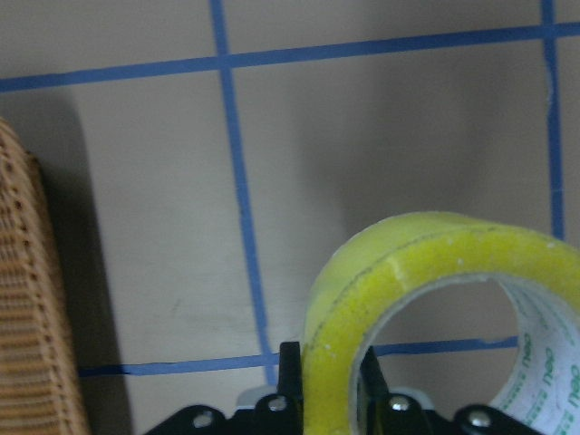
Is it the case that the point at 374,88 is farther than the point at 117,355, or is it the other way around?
the point at 117,355

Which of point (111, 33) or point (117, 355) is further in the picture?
point (117, 355)

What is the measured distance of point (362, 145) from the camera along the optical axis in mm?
321

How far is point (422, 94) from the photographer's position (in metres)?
0.314

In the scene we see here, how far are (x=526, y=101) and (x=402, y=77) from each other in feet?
0.311

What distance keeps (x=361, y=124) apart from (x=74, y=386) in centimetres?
29.3

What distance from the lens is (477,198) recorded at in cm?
32.5

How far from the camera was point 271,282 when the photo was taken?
1.116 ft

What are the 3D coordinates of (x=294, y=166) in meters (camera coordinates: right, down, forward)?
(0.001, -0.039, 0.325)

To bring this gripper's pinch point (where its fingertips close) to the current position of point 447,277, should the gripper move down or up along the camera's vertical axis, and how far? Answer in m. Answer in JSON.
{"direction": "up", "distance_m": 0.040}

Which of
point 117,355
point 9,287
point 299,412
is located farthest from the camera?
point 117,355

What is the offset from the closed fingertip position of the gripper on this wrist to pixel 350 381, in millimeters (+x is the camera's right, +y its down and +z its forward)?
(6, -7, -29)

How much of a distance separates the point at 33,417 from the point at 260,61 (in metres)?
0.325

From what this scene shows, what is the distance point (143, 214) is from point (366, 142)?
18.4 cm

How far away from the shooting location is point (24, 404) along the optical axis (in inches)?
12.72

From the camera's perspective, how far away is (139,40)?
12.35 inches

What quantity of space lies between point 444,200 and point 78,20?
309 mm

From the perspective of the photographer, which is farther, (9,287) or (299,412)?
(9,287)

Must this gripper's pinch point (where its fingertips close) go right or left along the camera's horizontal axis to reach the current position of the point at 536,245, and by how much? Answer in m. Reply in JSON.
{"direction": "right", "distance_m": 0.063}

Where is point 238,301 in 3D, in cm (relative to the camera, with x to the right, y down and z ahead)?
(-4.5, 6.9, 34.3)

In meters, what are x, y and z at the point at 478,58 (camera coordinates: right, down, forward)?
(0.136, -0.117, 0.309)

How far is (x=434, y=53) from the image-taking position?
30.9 cm

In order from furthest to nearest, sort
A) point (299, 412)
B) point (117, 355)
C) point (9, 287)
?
point (117, 355) → point (9, 287) → point (299, 412)

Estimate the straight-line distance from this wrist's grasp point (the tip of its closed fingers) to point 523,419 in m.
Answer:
0.094

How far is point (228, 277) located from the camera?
0.340 metres

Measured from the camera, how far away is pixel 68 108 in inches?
12.71

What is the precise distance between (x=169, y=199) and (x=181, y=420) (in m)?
0.246
